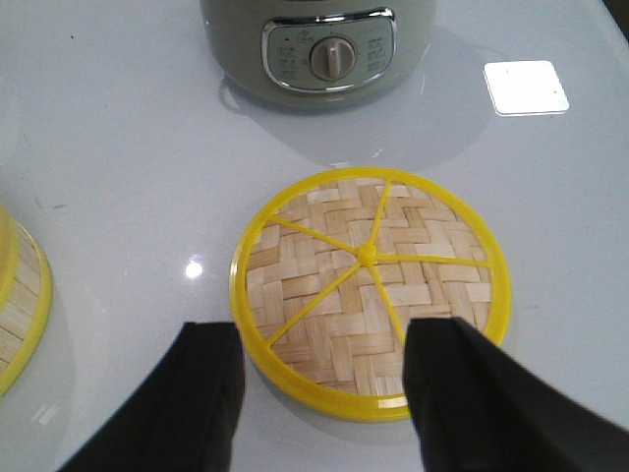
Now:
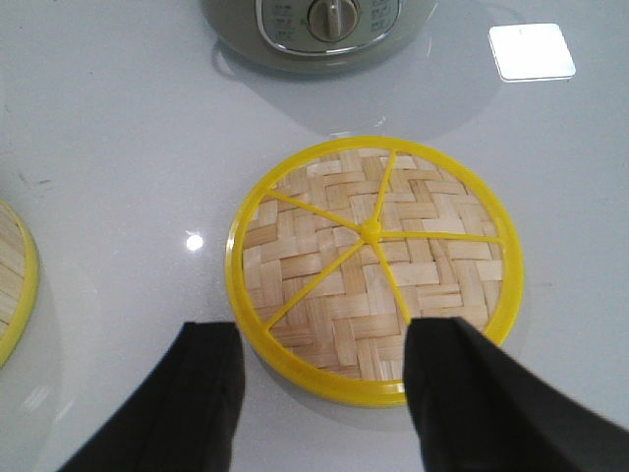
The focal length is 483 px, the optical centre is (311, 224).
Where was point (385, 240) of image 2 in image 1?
[380, 263]
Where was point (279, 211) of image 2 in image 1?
[281, 236]
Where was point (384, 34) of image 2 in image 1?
[380, 74]
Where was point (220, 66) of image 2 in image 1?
[227, 100]
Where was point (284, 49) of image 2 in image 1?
[287, 86]
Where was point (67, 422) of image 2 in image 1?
[76, 434]
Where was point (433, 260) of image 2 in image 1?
[426, 282]
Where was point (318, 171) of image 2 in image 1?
[318, 198]
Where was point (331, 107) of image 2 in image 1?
[331, 139]
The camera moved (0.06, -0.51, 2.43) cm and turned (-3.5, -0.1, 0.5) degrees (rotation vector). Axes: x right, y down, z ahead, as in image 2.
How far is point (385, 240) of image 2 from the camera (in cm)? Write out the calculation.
Same point in image 1: (380, 263)
Lens distortion: small
Corrected for the turn = (380, 263) rotated by (3.5, 0.1, -0.5) degrees = (381, 233)
Parallax in y = 233 - 240 = -7 px, too small to triangulate
Depth by eye: about 34.8 cm
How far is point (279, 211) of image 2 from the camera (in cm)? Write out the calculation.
Same point in image 1: (281, 236)
Lens distortion: small
Corrected for the turn = (281, 236) rotated by (3.5, 0.1, -0.5) degrees = (282, 207)
Parallax in y = 207 - 211 = -4 px, too small to triangulate
Depth by eye: about 38.2 cm
